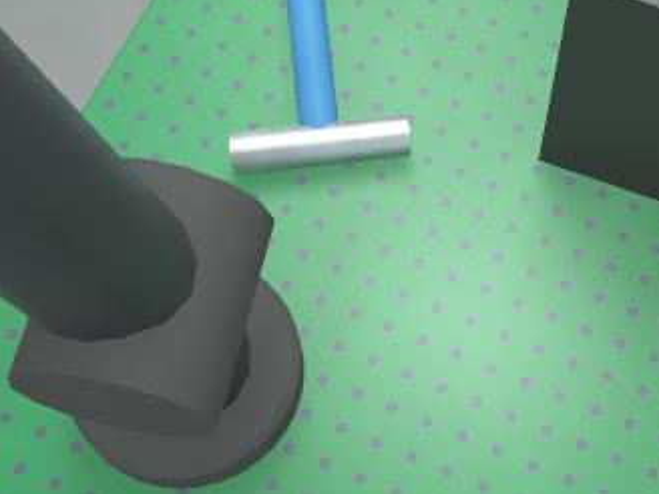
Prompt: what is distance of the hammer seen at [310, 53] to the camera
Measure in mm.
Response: Approximately 846mm

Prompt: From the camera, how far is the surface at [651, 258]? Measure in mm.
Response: Approximately 807mm

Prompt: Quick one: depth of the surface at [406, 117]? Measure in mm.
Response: Approximately 826mm

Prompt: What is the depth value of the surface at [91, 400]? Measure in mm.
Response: Approximately 649mm

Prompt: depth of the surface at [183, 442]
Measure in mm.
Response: Approximately 750mm

